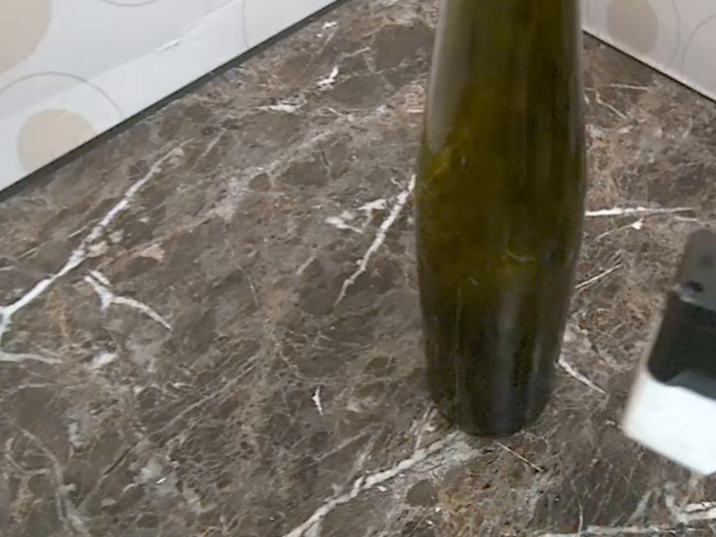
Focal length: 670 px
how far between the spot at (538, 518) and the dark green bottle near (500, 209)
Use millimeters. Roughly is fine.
~169 mm
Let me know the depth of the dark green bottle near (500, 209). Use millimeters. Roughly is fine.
~264 mm
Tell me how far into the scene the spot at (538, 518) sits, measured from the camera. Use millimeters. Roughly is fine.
~339 mm
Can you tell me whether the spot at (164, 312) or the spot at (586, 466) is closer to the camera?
the spot at (586, 466)
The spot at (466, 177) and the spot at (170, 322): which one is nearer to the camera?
the spot at (466, 177)
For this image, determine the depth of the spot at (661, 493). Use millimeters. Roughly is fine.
~336 mm
